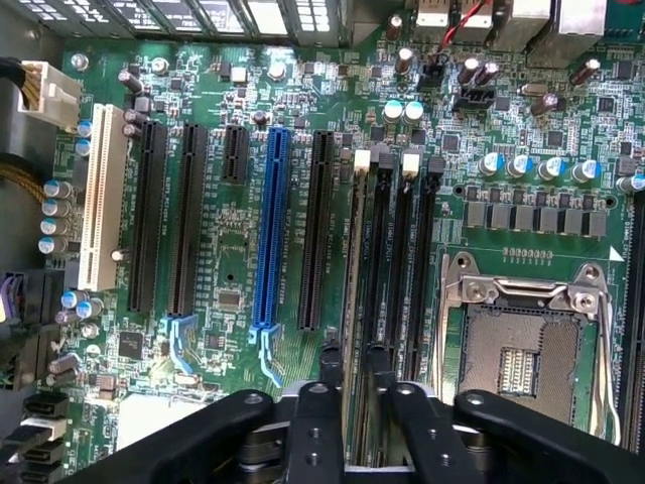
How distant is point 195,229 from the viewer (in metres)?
0.187

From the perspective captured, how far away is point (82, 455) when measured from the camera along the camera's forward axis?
19.5cm

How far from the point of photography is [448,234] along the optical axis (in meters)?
0.180

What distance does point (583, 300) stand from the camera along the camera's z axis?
0.560ft

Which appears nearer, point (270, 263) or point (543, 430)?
point (543, 430)

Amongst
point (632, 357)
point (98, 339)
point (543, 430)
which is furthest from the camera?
point (98, 339)

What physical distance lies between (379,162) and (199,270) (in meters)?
0.099

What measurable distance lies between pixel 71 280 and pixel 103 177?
0.179 feet

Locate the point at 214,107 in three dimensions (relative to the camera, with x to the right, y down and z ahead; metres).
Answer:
(-0.052, -0.067, 0.191)

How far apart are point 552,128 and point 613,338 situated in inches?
3.82

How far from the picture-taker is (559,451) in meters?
0.082

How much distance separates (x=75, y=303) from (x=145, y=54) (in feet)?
0.410

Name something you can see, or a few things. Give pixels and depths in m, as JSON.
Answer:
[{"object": "processor socket", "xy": [523, 348], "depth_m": 0.175}, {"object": "ram", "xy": [352, 283], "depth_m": 0.182}, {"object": "white latches", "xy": [361, 159], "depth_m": 0.166}, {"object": "motherboard", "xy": [232, 291], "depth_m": 0.189}]

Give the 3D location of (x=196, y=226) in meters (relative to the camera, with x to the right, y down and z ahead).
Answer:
(-0.059, -0.010, 0.188)

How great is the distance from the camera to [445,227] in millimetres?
180

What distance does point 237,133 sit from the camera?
7.08 inches

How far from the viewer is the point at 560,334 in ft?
0.571
